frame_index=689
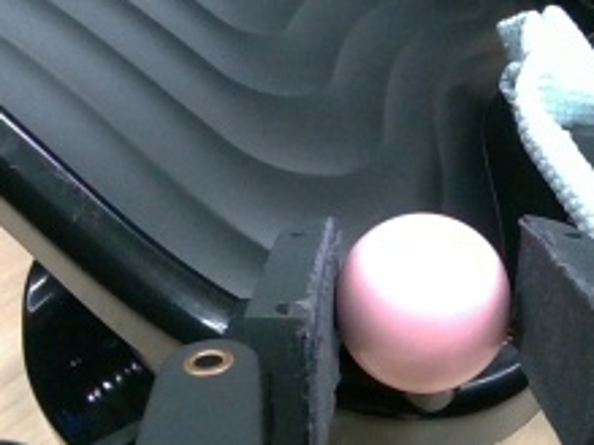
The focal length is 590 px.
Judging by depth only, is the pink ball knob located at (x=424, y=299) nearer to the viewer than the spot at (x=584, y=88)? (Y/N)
Y
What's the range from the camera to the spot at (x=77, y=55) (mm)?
approximately 163 mm
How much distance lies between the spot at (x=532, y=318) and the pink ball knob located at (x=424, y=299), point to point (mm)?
approximately 18 mm
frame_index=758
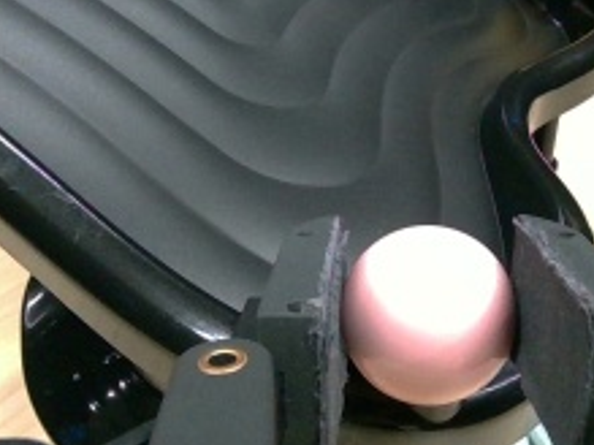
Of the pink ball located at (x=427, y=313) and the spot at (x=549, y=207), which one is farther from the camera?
the spot at (x=549, y=207)
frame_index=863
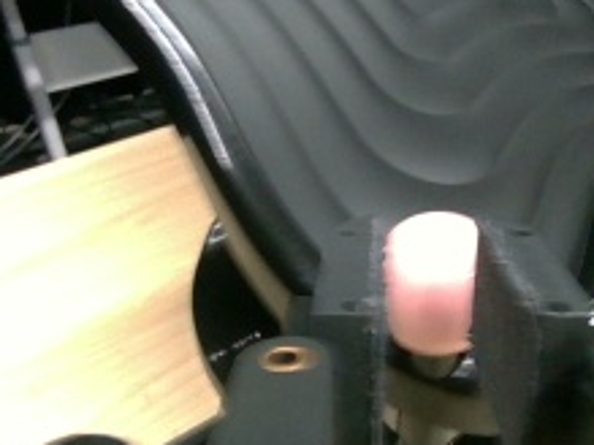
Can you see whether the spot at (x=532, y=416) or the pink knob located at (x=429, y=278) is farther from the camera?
the pink knob located at (x=429, y=278)
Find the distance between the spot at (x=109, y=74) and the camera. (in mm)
approximately 1700 mm
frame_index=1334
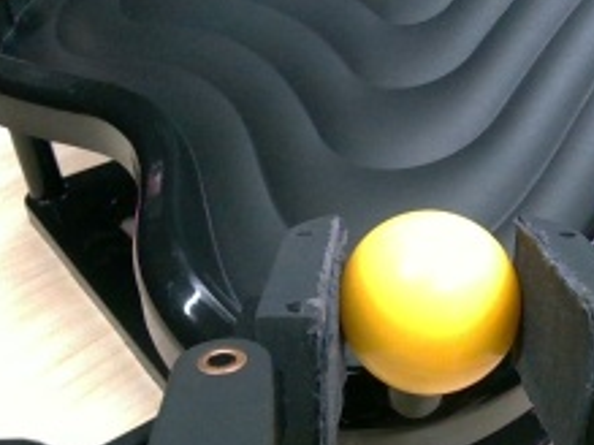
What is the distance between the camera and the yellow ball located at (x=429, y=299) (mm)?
approximately 86 mm
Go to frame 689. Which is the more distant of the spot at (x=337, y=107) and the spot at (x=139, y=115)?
the spot at (x=337, y=107)
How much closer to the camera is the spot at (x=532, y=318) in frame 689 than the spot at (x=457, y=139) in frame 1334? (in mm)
68 mm
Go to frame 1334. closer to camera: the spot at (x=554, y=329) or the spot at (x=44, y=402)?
the spot at (x=554, y=329)
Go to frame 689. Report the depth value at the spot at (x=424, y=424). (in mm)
approximately 106 mm
